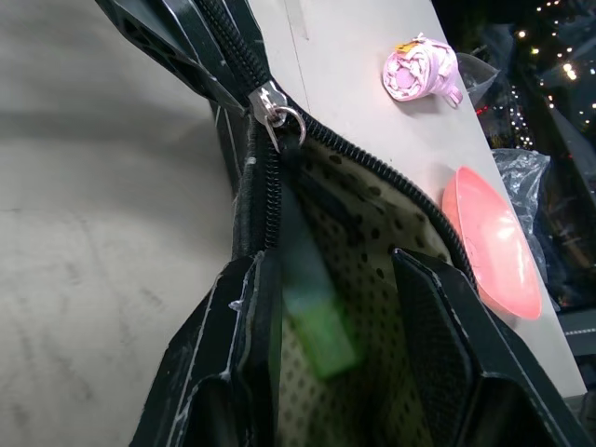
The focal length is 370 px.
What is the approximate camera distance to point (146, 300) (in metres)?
0.153

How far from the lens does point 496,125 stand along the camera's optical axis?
2.910 ft

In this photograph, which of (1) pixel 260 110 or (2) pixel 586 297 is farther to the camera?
(2) pixel 586 297

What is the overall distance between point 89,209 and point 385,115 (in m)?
0.285

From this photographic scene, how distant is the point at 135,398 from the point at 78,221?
73 mm

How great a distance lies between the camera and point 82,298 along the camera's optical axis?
139 millimetres

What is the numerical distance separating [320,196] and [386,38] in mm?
399

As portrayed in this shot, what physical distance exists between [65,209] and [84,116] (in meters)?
0.046

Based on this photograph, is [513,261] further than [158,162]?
Yes

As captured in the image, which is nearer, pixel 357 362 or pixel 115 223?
pixel 357 362

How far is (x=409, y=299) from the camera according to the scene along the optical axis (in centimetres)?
8.7

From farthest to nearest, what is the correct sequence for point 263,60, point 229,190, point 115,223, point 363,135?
point 363,135 → point 229,190 → point 115,223 → point 263,60

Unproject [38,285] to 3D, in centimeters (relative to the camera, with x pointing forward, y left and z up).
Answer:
(13.2, 9.3, -2.2)

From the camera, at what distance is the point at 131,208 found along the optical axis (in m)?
0.163

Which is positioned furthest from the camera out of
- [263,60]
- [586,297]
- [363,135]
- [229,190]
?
[586,297]

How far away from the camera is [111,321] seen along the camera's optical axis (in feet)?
0.466

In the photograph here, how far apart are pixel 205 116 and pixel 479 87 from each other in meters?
0.840

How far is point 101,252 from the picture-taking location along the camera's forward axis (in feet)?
0.490

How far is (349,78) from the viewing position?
338 millimetres

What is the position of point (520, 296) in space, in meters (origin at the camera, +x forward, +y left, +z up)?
(0.375, -0.235, -0.074)

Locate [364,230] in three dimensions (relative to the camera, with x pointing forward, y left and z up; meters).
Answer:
(0.106, -0.021, -0.002)

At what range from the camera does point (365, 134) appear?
31.9 centimetres

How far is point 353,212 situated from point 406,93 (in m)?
0.303
